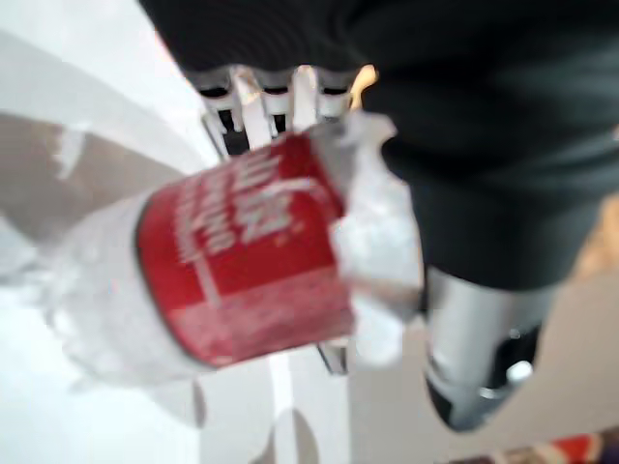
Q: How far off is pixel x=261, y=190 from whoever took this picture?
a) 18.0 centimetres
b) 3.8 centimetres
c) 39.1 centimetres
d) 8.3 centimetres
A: d
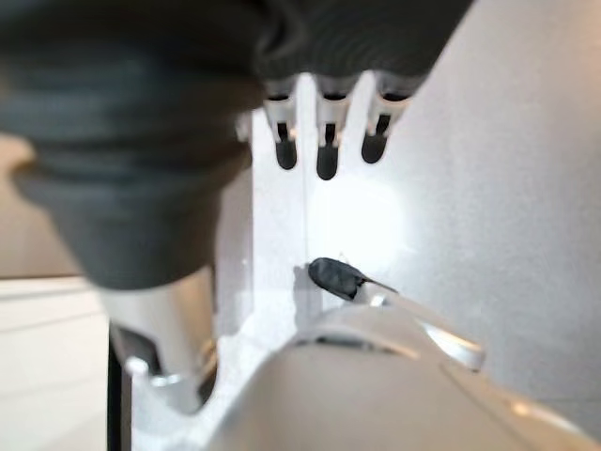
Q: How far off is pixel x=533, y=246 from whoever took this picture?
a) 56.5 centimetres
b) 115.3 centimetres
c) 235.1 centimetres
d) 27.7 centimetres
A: a
